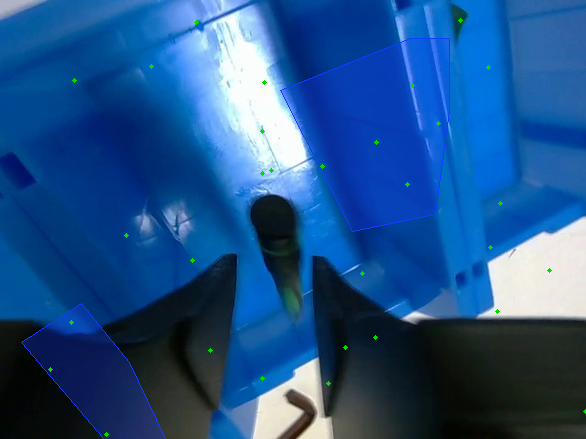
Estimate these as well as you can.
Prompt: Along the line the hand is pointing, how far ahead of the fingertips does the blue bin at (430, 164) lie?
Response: Around 0.036 meters to go.

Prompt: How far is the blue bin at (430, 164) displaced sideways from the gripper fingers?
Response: I'd say 0.067 meters to the right.

